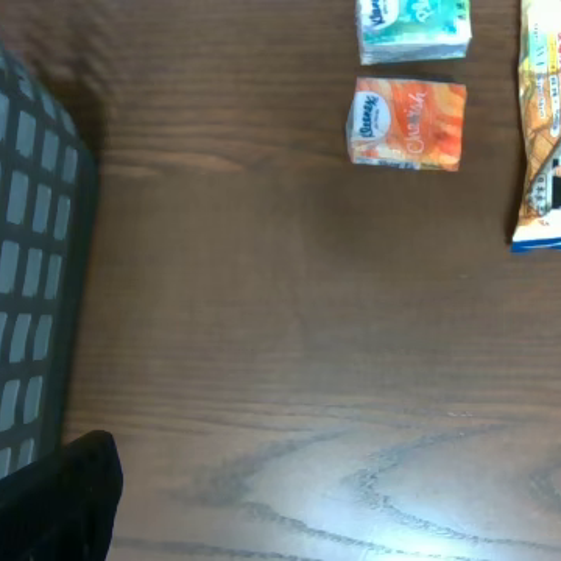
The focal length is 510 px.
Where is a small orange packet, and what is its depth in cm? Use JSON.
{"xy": [407, 111], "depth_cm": 32.8}
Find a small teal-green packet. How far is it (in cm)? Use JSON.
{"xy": [410, 30], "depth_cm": 33.3}
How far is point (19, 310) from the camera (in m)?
0.27
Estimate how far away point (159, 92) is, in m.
0.37
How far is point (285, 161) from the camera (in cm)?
35.6
